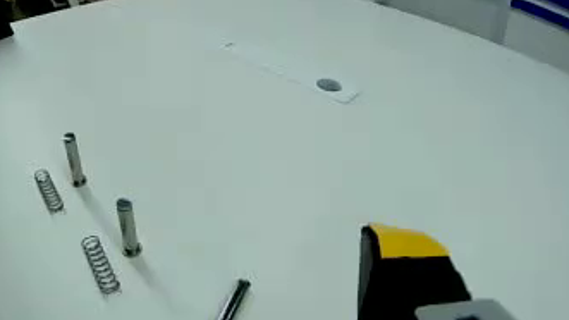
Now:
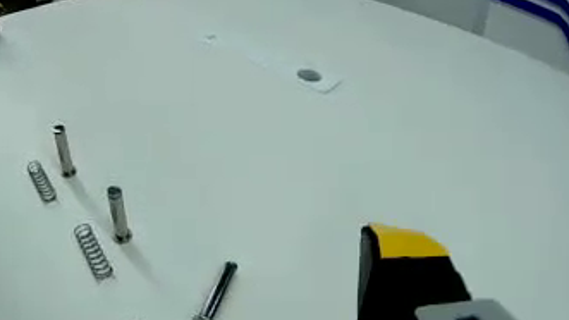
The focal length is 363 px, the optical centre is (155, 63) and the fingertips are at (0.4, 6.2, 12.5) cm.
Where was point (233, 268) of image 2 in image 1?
[245, 286]
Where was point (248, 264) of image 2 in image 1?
[259, 280]
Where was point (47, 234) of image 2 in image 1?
[54, 244]
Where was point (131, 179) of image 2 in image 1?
[142, 191]
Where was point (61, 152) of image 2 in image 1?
[71, 160]
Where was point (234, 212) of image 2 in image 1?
[247, 225]
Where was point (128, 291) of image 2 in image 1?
[135, 306]
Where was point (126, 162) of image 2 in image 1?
[137, 172]
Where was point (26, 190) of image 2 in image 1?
[33, 198]
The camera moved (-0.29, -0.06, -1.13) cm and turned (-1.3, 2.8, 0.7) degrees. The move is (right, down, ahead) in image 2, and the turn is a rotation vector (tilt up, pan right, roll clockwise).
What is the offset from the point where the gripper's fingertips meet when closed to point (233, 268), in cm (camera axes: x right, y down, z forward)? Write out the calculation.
In image 1: (245, 286)
Lens distortion: too large to triangulate
Estimated depth ≈ 24.2 cm
Right of the camera ≈ 5.9 cm
Down from the camera ≈ 15.7 cm
From the fingertips = (right, down, depth) - fingertips = (5.9, 15.7, 24.2) - (0.4, 6.2, 12.5) = (5.5, 9.5, 11.7) cm
If I closed now, would that point be between the fingertips? no
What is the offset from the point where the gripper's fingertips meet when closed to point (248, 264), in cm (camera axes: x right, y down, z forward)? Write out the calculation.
In image 1: (259, 280)
Lens distortion: too large to triangulate
Estimated depth ≈ 25.2 cm
Right of the camera ≈ 7.4 cm
Down from the camera ≈ 16.1 cm
From the fingertips = (right, down, depth) - fingertips = (7.4, 16.1, 25.2) - (0.4, 6.2, 12.5) = (7.0, 9.9, 12.7) cm
If I closed now, would that point be between the fingertips? no
